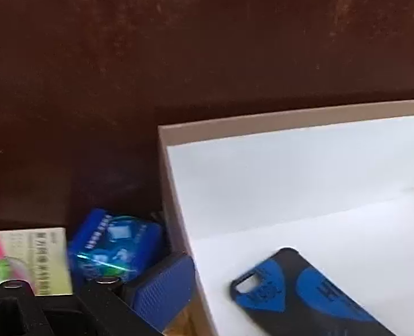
Determine whether the phone case near (322,318) is positioned at a distance of less than 0.2 metres from the camera. (yes/no)
no
Is the separation between the brown table near (244,40) and the camera under 0.7 metres? (yes/no)
yes
Depth ordering question: pixel (208,233) in front of the blue packet near (115,243) relative to the camera? (yes/no)
no
Let me know whether pixel (175,123) is farther from the camera than 0.6 metres. (yes/no)
no
Tell which is farther away: pixel (199,111) or pixel (297,226).
pixel (297,226)
Find the distance between pixel (65,258) and the camera.
~0.303 metres
Distance of the brown table near (244,40) relative to pixel (175,123)?
~0.074 metres
For this image, determine the depth of pixel (240,93).
~0.294 metres
